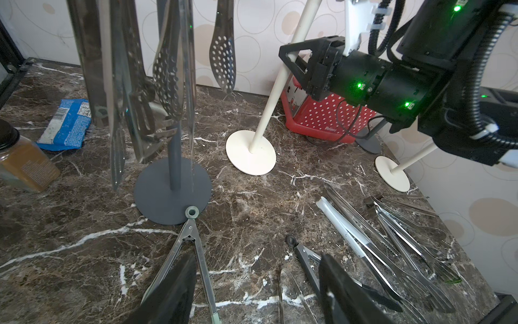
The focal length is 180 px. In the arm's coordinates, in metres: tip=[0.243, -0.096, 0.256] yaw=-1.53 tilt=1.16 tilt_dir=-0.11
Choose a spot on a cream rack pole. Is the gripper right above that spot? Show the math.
Cream rack pole: pixel (273, 104)
Spot straight below the gripper: (205, 297)
Gap right in the image ≈ 0.070 m
Gap up in the image ≈ 0.292 m
Image right, in the arm's axes = (cos(yaw), sin(yaw)) = (cos(-1.53), sin(-1.53)) = (0.041, -0.999)
Image up, in the arm's axes = (-sin(yaw), cos(yaw)) = (0.999, 0.041)
Move = gap right × image right + gap up × image up = 0.070 × (0.041, -0.999) + 0.292 × (0.999, 0.041) = (0.295, -0.058) m
Target = tip + move = (0.243, -0.096) + (0.295, -0.058) = (0.538, -0.154) m
Distance to move = √(0.295² + (-0.058)²) = 0.301 m
Lined up (within 0.02 m)? 0.301 ≥ 0.02, so no
